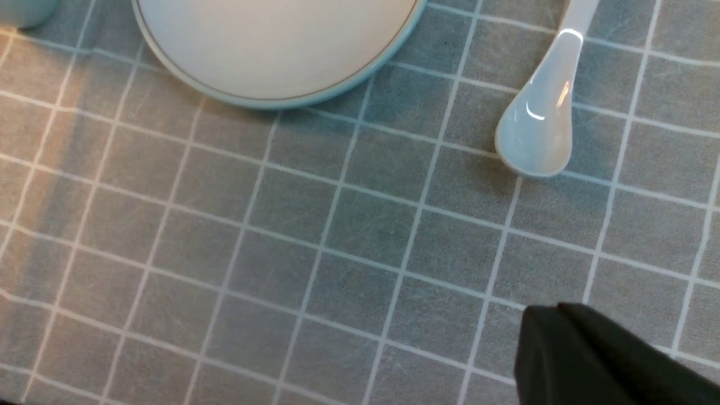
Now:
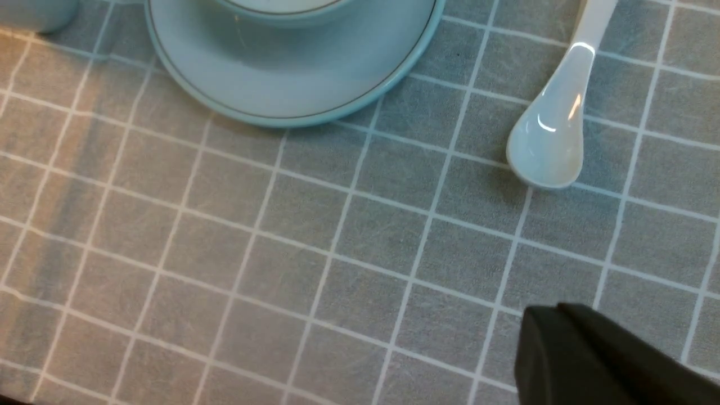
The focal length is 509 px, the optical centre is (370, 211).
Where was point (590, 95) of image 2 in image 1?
[578, 82]
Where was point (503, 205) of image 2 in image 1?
[492, 195]
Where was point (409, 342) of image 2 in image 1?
[401, 335]
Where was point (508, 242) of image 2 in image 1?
[498, 232]
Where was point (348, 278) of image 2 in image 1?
[339, 272]
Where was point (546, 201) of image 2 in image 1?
[535, 190]
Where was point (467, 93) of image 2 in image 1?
[455, 82]
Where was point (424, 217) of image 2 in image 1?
[414, 209]
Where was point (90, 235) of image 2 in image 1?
[78, 234]
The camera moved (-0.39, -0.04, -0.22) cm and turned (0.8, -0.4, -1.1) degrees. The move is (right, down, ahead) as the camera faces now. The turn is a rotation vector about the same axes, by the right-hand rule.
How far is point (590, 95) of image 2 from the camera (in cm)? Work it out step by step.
Match in image 1: (578, 82)
Lens distortion: small
With the camera's turn undone = (578, 82) rotated by (-0.8, 0.4, 1.1) degrees = (584, 93)
Disparity in x = 584 - 590 = -6 px, too small to triangulate
Depth ≈ 29.3 cm
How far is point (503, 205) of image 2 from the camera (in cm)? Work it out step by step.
Match in image 1: (492, 195)
Lens distortion: small
With the camera's turn undone = (492, 195) rotated by (-0.8, 0.4, 1.1) degrees = (496, 204)
Disparity in x = 496 - 503 = -7 px, too small to triangulate
Depth ≈ 28.9 cm
